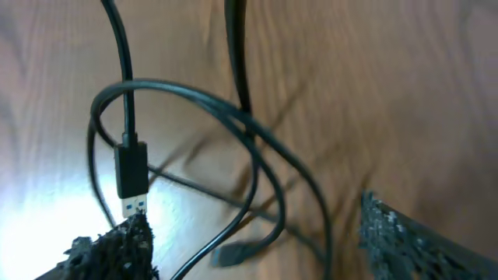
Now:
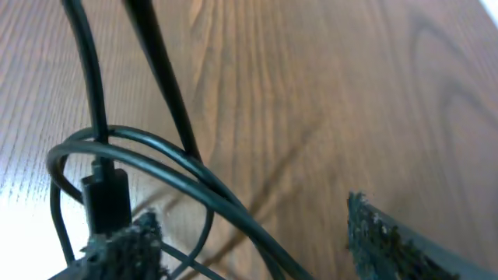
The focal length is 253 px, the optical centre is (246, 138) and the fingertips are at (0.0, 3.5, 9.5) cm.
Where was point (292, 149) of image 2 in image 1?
[301, 83]
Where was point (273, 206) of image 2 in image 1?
[288, 132]
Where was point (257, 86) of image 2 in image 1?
[264, 33]
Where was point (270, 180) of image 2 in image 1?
[284, 110]
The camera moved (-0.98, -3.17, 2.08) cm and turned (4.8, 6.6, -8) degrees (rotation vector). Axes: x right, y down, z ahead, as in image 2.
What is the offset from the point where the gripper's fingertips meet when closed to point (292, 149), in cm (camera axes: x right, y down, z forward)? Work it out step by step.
In image 1: (301, 83)
Lens distortion: small
Without the rotation = (301, 83) rotated by (-4.8, -6.6, 8) degrees = (276, 112)
Shift in y = 112 - 149 = -37 px
Pixels from centre = 112 - 138 = -26 px
Depth = (focal length · move down - pixels from centre · move ahead) / shift = (253 · (-3.17) - (-26) · 2.08) / (-37) = (-802.01 - (-54.08)) / (-37) = -747.93 / (-37) = 20.2 cm
Right of the camera = (x - centre x) · depth / focal length = (292 - 246) · 20.2 / 253 = 3.7 cm
Down from the camera = (y - centre y) · depth / focal length = (149 - 138) · 20.2 / 253 = 0.9 cm
From the fingertips = (right, down, depth) - fingertips = (3.7, 0.9, 20.2) - (0.0, 3.5, 9.5) = (3.7, -2.6, 10.7) cm
Between the fingers? no
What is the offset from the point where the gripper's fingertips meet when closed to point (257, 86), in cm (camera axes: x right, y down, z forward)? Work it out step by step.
In image 1: (264, 33)
Lens distortion: small
Without the rotation = (264, 33) rotated by (-4.8, -6.6, 8) degrees = (247, 59)
Shift in y = 59 - 86 = -27 px
Pixels from centre = 59 - 138 = -79 px
Depth = (focal length · move down - pixels from centre · move ahead) / shift = (253 · (-3.17) - (-79) · 2.08) / (-27) = (-802.01 - (-164.32)) / (-27) = -637.69 / (-27) = 23.6 cm
Right of the camera = (x - centre x) · depth / focal length = (257 - 246) · 23.6 / 253 = 1.0 cm
Down from the camera = (y - centre y) · depth / focal length = (86 - 138) · 23.6 / 253 = -4.9 cm
From the fingertips = (right, down, depth) - fingertips = (1.0, -4.9, 23.6) - (0.0, 3.5, 9.5) = (1.0, -8.4, 14.1) cm
Between the fingers? no
